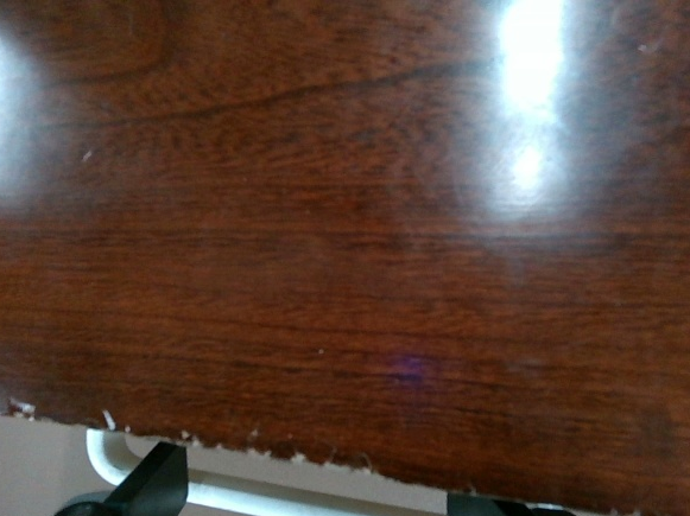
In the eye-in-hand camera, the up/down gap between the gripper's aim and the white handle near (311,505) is 1.2 cm down.
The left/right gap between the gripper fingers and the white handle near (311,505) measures 0.3 cm to the left.
